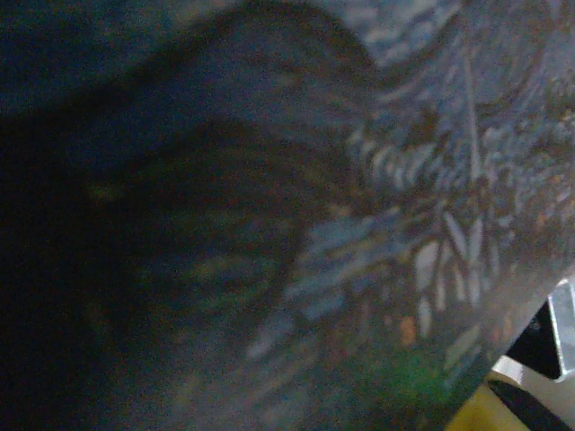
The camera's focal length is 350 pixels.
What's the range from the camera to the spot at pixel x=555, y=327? 12.5 centimetres
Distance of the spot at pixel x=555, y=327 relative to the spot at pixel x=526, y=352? 1.8 centimetres
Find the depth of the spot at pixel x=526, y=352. 13.6 centimetres
